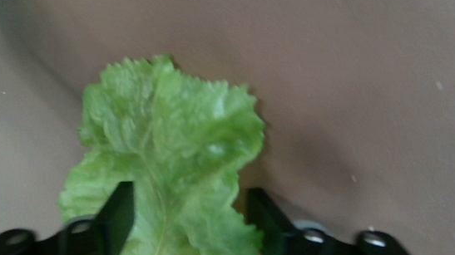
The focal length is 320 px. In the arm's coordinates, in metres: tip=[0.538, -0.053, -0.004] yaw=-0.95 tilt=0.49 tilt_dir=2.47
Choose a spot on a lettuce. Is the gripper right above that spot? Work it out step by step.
Lettuce: at (168, 130)
Going straight down, the gripper lands at: (194, 199)
Error right in the image ≈ 0.000 m
Error up in the image ≈ 0.045 m
Image right, in the arm's axes = (cos(yaw), sin(yaw)) = (cos(-0.95), sin(-0.95)) = (0.582, -0.813)
Image up, in the arm's axes = (-sin(yaw), cos(yaw)) = (0.813, 0.582)
Move = error right × image right + error up × image up = 0.000 × (0.582, -0.813) + 0.045 × (0.813, 0.582) = (0.037, 0.026) m
Target = tip + move = (0.538, -0.053) + (0.037, 0.026) = (0.575, -0.027) m
Distance to move = √(0.037² + 0.026²) = 0.045 m
Lined up (within 0.02 m)? 0.045 ≥ 0.02, so no
